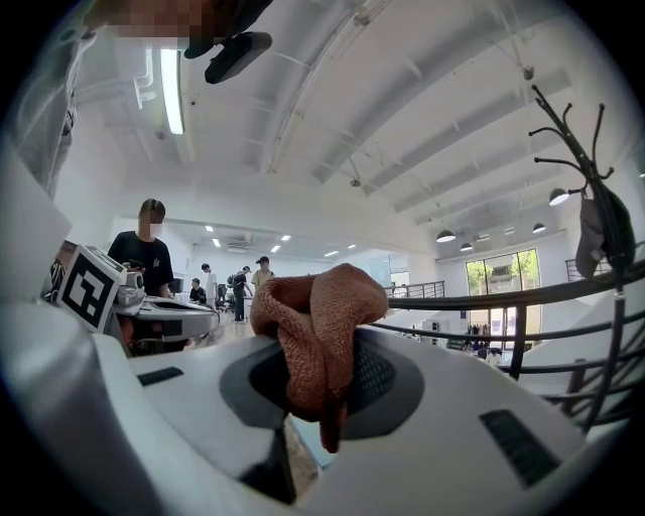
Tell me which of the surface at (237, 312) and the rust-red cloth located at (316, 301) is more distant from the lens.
surface at (237, 312)
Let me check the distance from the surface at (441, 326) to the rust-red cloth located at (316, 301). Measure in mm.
8341
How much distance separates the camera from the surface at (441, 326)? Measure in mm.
5645
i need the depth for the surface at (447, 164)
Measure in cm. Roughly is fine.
264
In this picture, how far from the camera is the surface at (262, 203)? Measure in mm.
2843
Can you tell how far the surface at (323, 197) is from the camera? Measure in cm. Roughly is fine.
352
